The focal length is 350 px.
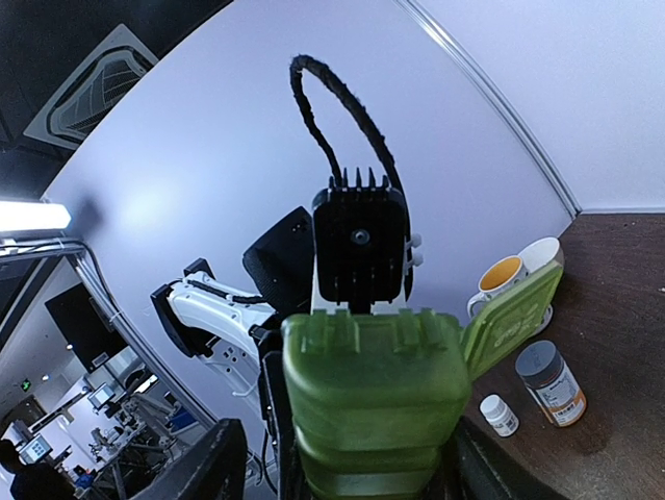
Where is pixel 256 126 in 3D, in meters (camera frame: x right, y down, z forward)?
(-0.164, -0.265, 0.719)

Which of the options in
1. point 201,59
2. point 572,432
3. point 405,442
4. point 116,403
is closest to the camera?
point 405,442

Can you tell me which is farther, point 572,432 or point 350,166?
point 350,166

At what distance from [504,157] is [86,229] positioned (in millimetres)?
1015

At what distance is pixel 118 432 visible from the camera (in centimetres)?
318.7

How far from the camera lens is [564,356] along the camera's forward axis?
418 millimetres

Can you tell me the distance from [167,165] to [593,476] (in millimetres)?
899

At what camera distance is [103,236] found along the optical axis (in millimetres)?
721

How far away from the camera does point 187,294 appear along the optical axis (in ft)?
1.299

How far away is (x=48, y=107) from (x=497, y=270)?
7.737ft

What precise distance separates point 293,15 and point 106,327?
0.933m

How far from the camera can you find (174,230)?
2.381 ft

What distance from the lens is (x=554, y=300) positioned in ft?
1.779

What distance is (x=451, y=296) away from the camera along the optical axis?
75.3cm

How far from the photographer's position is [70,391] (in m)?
3.122

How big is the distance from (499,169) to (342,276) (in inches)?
28.93

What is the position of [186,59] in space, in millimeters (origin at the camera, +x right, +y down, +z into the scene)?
(-345, -446, 702)

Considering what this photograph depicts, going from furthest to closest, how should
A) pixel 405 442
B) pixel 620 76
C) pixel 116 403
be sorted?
pixel 116 403 → pixel 620 76 → pixel 405 442

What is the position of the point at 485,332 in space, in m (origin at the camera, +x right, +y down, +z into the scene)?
(0.037, 0.020, 0.078)

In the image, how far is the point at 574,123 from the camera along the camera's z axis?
560 mm

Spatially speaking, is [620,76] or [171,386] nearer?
[620,76]

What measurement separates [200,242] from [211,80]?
0.367 metres

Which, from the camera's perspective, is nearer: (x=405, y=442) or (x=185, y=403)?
(x=405, y=442)
